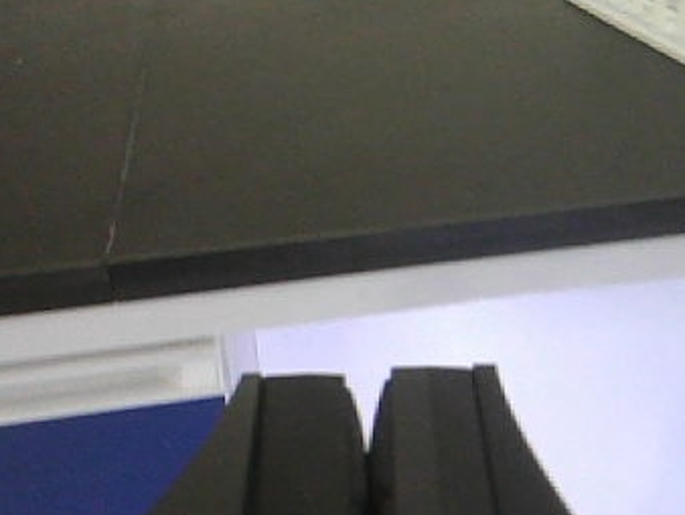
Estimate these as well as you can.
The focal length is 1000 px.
Say the depth of the spot at pixel (270, 217).
1) 20.0 inches
2) 12.9 inches
Answer: 1)
The spot at pixel (402, 461) — depth?
1) 4.1 inches
2) 1.9 inches
3) 8.7 inches
4) 18.9 inches
Answer: 1)
Who's farther from the camera here, the spot at pixel (677, 151) or the spot at pixel (59, 90)?
1) the spot at pixel (677, 151)
2) the spot at pixel (59, 90)
Answer: 2)
Tell me the distance from the viewpoint to the spot at pixel (307, 386).
1) 4.7 inches
2) 10.2 inches
3) 2.1 inches
Answer: 1)
Let me know the depth of the spot at pixel (681, 469).
1) 44.3 inches
2) 74.6 inches
Answer: 1)
